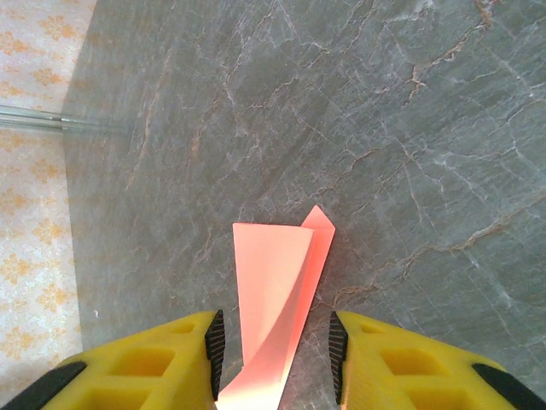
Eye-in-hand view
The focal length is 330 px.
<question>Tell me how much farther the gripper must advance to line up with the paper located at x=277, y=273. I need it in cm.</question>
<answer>Ignoring sideways offset, the paper located at x=277, y=273 is ahead of the fingertips along the tool axis by 9.8cm.</answer>
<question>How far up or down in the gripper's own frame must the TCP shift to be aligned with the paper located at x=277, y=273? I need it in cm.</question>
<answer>For the arm to point straight at the paper located at x=277, y=273, its up/down shift in the gripper's own frame is 5.7cm down.</answer>
